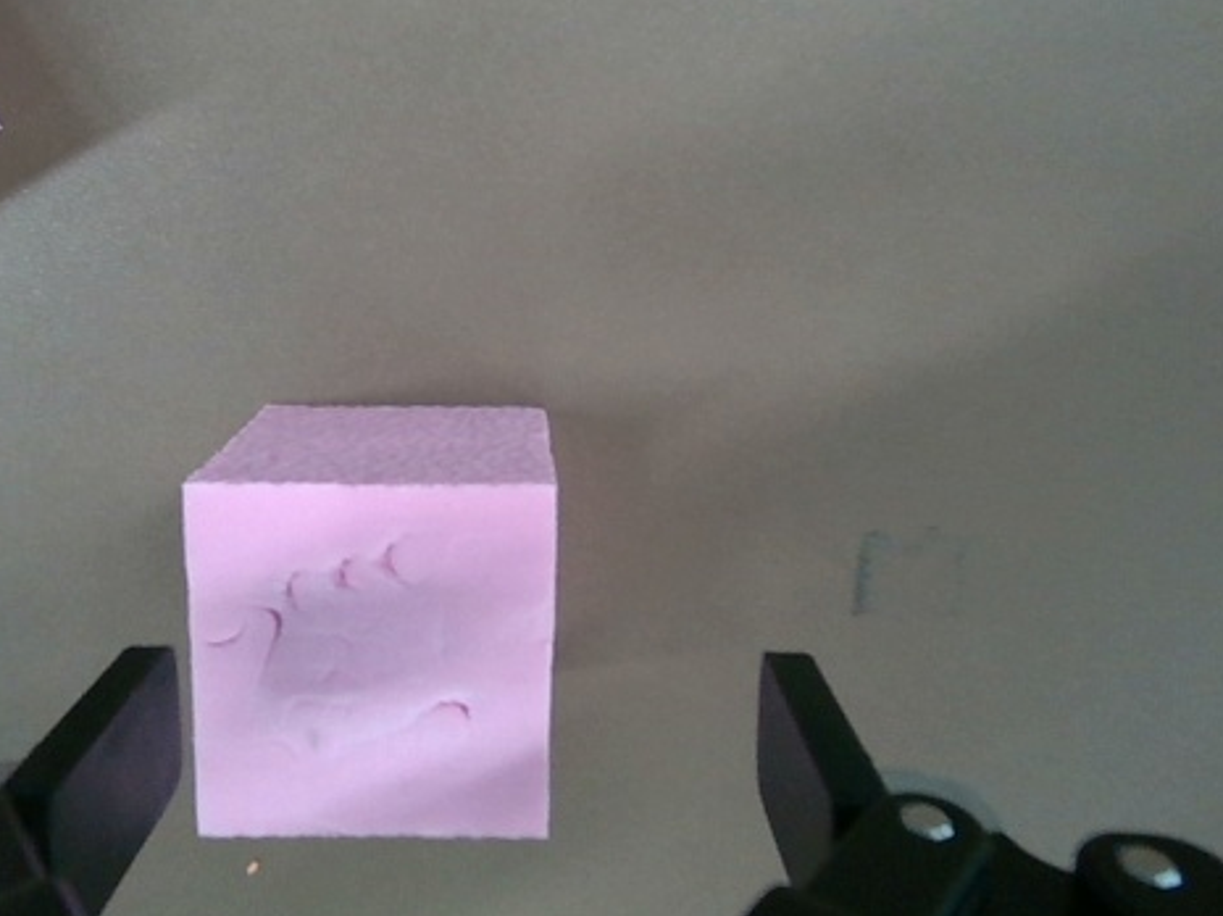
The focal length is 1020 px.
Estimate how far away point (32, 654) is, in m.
0.225
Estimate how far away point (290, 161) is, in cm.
21.2
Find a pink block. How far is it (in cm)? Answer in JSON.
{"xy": [369, 546], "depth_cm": 16.1}
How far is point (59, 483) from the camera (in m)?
0.220
